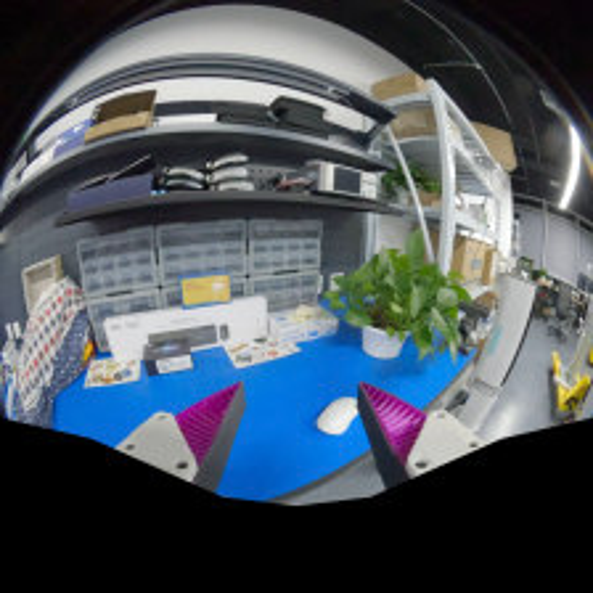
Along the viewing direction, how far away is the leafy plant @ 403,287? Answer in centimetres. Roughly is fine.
About 54 cm from the camera.
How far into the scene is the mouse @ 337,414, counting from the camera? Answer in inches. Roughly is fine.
Roughly 16 in from the viewpoint.
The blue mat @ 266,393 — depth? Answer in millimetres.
Approximately 508 mm.
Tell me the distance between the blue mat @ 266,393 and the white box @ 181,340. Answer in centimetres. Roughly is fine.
Roughly 30 cm in a straight line.
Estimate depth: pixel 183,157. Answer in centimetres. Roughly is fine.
63 cm, roughly.
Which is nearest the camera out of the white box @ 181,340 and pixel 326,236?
The white box @ 181,340, I think.
